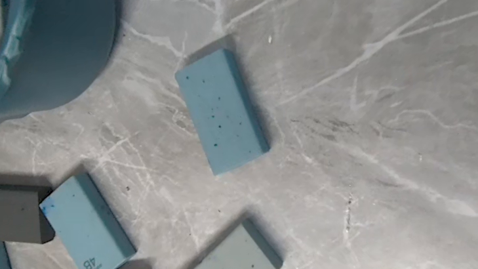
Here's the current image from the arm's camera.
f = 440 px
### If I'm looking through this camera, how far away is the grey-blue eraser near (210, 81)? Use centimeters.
Around 18.5cm

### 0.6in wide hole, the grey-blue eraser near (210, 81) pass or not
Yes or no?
No

